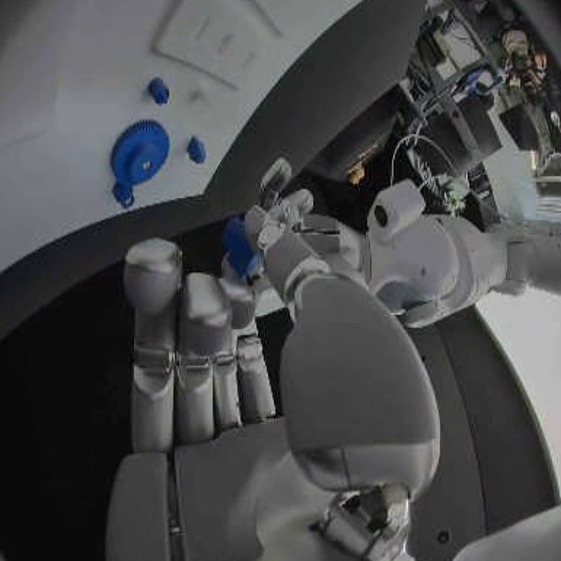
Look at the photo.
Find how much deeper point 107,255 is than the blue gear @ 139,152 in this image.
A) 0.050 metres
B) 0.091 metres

B

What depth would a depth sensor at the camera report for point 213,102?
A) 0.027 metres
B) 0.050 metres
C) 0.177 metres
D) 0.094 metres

C

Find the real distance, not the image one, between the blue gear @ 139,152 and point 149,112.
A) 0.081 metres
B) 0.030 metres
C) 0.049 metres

B

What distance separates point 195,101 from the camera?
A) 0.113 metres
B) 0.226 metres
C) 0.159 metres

C

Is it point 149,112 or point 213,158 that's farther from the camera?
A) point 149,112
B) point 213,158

B

